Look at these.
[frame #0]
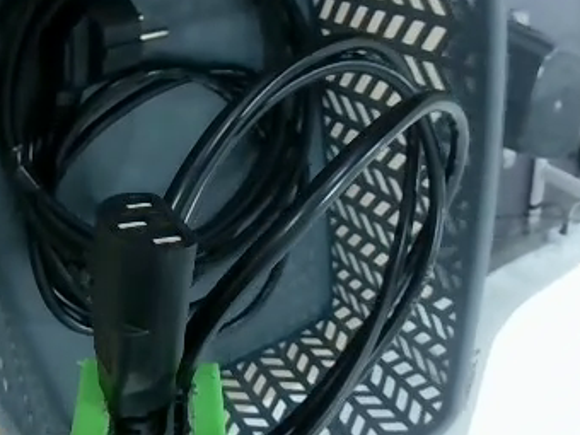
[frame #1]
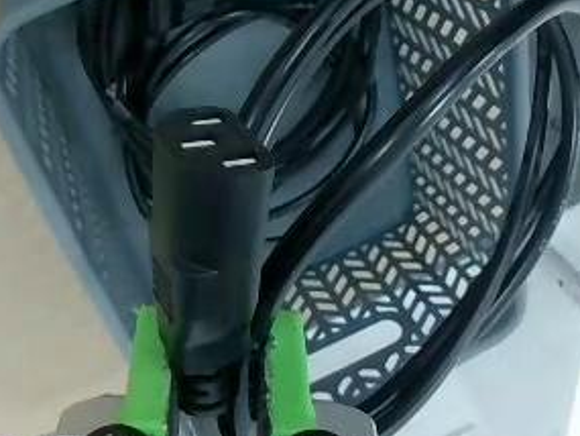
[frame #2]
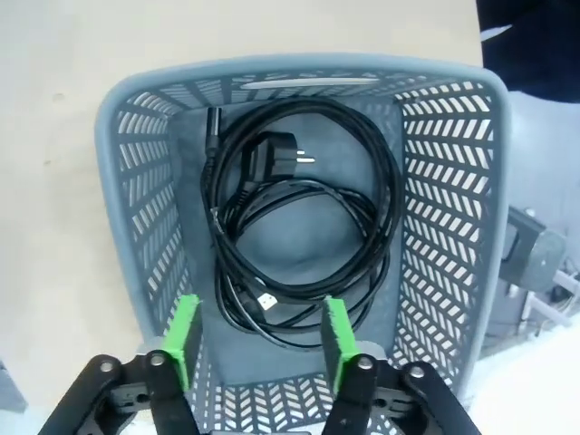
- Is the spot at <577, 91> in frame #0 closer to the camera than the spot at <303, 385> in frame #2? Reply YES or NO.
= NO
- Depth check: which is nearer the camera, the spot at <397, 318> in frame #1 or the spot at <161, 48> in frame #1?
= spot at <161, 48> in frame #1
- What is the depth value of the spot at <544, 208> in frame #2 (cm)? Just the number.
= 146.0
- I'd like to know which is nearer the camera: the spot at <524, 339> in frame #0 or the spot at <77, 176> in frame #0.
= spot at <77, 176> in frame #0
